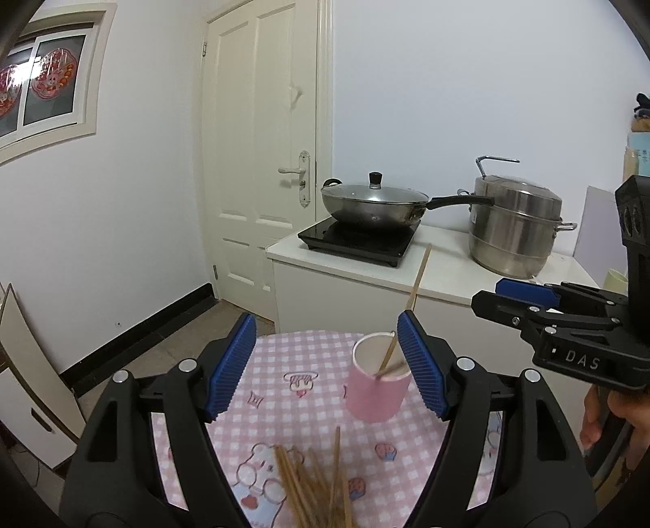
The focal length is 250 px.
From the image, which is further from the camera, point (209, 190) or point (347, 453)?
point (209, 190)

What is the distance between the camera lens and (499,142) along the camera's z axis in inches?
26.57

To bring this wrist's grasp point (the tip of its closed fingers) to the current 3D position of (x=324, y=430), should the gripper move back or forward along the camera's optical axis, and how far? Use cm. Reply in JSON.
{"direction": "forward", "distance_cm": 14.1}

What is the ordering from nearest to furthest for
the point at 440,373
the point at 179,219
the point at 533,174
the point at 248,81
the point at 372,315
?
the point at 440,373 < the point at 372,315 < the point at 533,174 < the point at 248,81 < the point at 179,219

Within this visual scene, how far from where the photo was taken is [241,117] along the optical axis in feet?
3.722

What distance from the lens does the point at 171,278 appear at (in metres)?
1.434

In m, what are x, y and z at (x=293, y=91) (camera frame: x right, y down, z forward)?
(-0.152, -0.711, 0.957)

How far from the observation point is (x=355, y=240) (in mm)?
634

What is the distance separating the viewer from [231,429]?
0.259m

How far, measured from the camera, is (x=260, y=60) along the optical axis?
3.165 feet

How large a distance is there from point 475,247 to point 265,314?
52.34 inches

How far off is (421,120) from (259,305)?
1.374 metres

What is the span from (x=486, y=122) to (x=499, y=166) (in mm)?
166

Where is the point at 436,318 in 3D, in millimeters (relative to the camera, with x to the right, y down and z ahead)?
(236, 147, 498)

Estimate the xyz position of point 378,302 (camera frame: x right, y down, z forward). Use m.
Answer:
(0.114, 0.117, 0.552)

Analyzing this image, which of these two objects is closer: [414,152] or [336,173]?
[414,152]

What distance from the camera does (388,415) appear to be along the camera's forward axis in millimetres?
277

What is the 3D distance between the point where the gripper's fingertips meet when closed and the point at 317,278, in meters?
0.478

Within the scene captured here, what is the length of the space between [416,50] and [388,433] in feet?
3.624

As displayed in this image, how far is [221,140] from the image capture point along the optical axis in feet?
4.096

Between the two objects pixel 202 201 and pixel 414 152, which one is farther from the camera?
pixel 202 201

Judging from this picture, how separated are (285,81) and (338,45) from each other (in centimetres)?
29.9

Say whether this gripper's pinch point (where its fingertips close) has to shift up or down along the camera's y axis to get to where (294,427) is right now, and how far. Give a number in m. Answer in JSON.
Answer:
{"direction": "down", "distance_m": 0.202}

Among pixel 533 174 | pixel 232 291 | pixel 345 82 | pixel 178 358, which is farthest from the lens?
pixel 232 291

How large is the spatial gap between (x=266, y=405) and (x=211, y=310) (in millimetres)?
1516

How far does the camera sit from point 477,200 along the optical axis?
47.6cm

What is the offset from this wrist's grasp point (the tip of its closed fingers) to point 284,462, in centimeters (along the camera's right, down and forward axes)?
(-5.1, 22.0, 8.9)
